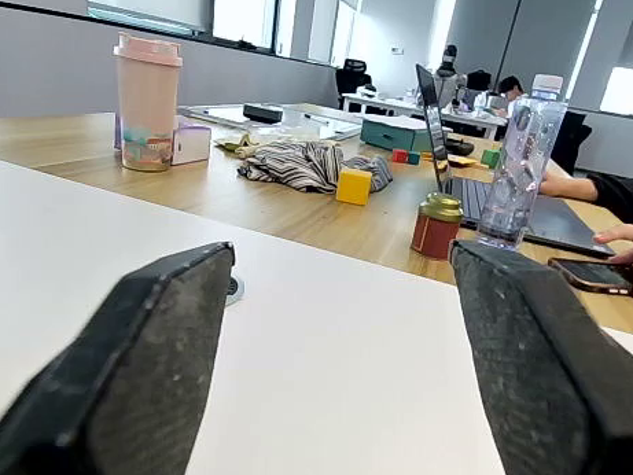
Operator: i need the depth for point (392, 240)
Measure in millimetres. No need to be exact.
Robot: 551
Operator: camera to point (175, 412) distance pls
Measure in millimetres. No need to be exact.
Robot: 74
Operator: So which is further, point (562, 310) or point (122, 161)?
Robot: point (122, 161)
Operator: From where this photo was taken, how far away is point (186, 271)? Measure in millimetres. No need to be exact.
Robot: 77
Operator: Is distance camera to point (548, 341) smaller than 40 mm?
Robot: No
